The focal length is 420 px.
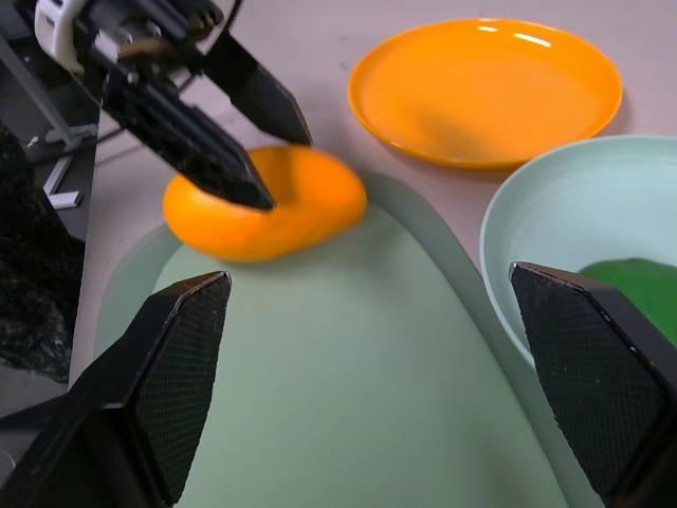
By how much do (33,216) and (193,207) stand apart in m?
0.57

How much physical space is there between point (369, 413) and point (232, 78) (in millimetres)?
181

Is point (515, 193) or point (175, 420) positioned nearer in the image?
point (175, 420)

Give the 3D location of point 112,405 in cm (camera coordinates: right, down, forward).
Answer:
(-3.0, 2.1, 5.6)

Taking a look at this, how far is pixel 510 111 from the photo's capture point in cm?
31.1

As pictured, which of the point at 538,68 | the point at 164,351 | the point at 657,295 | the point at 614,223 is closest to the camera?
the point at 164,351

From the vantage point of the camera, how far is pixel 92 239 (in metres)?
0.29

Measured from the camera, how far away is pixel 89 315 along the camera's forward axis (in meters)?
0.25

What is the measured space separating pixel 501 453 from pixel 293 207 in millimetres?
144

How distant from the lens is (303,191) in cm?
21.0

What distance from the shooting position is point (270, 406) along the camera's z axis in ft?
0.66

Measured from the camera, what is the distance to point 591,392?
2.79 inches

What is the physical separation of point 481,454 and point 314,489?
72 millimetres

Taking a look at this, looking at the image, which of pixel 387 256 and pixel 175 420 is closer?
pixel 175 420

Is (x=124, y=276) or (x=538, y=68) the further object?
(x=538, y=68)

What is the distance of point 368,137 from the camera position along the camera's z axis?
12.48 inches

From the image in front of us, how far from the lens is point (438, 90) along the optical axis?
0.34m

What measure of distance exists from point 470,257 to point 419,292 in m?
0.04

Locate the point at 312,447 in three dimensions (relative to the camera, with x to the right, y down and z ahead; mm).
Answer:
(-9, 87, 187)

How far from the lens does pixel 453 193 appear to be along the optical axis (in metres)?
0.27

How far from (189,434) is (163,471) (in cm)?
1.1

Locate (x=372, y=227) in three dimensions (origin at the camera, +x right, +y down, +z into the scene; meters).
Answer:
(0.024, -0.016, 0.254)

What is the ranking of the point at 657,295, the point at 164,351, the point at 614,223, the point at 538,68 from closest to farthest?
the point at 164,351 < the point at 657,295 < the point at 614,223 < the point at 538,68
